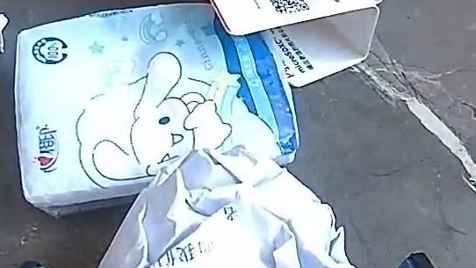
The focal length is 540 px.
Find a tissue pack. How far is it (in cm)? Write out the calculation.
Position in the image: (119, 93)
Edges: (16, 127), (281, 69)
Apparent size = sqrt((281 - 16)^2 + (127 - 69)^2) = 271 px
Actual size ≈ 7.4 cm
Depth = focal length * actual size / apparent size = 540 * 7.4 / 271 = 14.7 cm
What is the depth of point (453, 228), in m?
0.138
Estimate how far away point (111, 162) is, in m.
0.133
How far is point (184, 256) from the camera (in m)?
0.099
